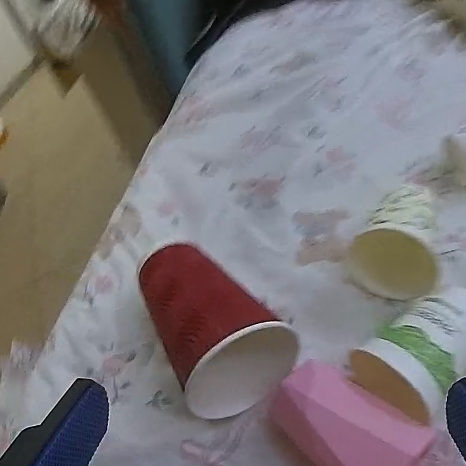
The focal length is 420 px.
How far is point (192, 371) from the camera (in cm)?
23.6
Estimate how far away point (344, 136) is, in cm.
42.9
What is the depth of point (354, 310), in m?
0.320
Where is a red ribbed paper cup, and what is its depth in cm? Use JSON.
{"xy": [238, 371], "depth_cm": 28.6}
